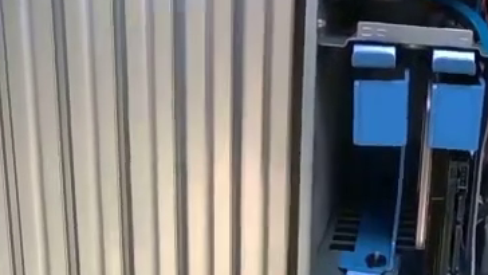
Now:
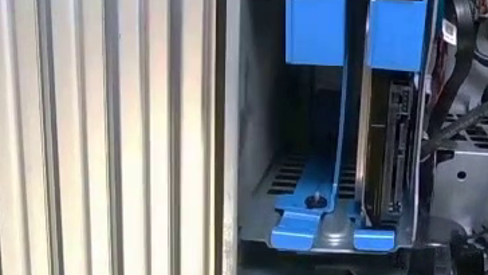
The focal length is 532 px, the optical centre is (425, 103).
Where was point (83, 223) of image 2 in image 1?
[153, 259]
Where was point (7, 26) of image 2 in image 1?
[87, 79]
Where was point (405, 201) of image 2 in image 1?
[462, 266]
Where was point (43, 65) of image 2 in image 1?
[118, 114]
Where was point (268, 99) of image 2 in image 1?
[330, 161]
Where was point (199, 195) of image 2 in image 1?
[258, 234]
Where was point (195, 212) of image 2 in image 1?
[254, 250]
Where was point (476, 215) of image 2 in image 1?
out of view
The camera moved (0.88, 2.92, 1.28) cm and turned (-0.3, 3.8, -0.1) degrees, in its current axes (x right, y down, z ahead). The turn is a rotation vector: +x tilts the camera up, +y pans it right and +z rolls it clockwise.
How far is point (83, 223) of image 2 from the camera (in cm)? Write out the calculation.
Same point in image 1: (153, 259)
Lens distortion: too large to triangulate
Depth ≈ 35.4 cm
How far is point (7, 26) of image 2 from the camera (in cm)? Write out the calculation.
Same point in image 1: (87, 79)
Lens distortion: too large to triangulate
Depth ≈ 32.4 cm
